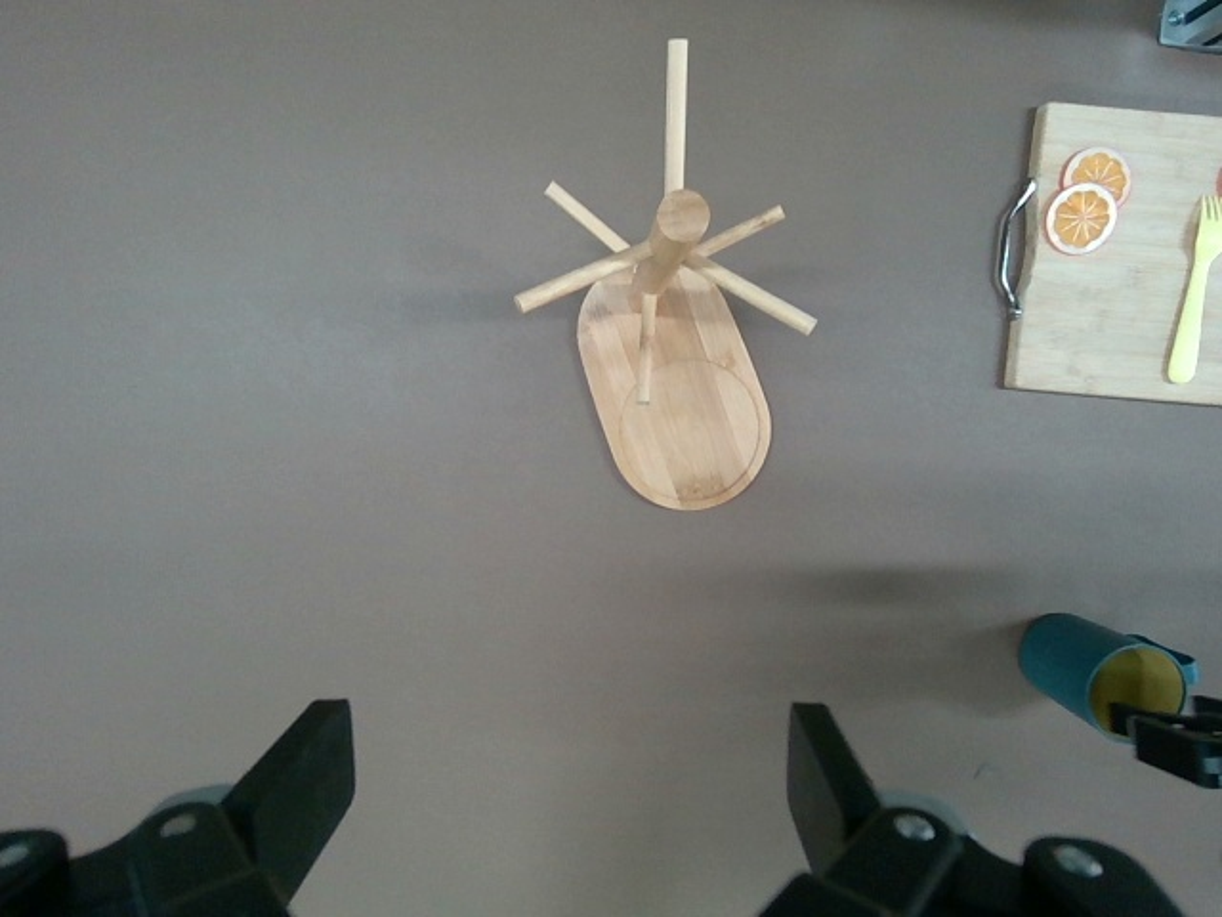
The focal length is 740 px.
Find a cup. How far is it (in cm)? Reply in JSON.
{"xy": [1089, 667], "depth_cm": 57.4}
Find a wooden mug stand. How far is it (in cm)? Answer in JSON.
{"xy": [680, 405], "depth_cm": 62.5}
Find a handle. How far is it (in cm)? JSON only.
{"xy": [1028, 190], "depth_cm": 62.2}
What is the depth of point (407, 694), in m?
0.646
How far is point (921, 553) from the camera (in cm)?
65.6
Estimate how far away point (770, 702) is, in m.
0.662
